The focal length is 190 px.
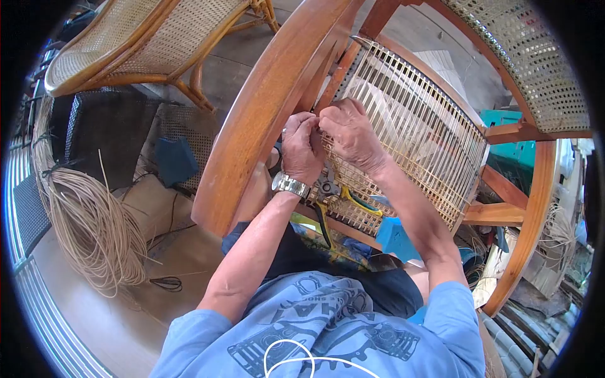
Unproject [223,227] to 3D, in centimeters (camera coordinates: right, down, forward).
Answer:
(-6.1, 2.2, 13.8)

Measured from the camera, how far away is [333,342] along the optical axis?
0.585 ft

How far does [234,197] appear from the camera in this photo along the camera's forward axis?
13.3cm

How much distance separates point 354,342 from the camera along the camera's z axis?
0.18 m

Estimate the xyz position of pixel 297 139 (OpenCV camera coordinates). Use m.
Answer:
(-0.009, -0.101, 0.317)

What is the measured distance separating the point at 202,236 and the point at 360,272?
27.83 inches

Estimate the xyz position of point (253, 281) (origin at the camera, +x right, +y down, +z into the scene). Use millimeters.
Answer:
(-84, 141, 302)

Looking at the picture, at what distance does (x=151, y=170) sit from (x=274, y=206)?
3.199ft

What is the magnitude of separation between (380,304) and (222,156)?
0.52 meters

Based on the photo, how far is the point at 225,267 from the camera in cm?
28.7

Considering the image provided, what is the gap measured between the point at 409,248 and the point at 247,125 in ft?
1.37

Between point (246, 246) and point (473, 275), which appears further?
point (473, 275)

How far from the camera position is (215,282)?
0.896ft

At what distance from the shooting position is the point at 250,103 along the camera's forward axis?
0.384 feet

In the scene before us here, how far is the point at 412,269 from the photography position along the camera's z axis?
49.1 centimetres

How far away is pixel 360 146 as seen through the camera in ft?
0.98

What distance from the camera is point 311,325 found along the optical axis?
19.7 cm

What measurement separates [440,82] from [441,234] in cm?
36.8

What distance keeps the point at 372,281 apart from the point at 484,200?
0.93 m
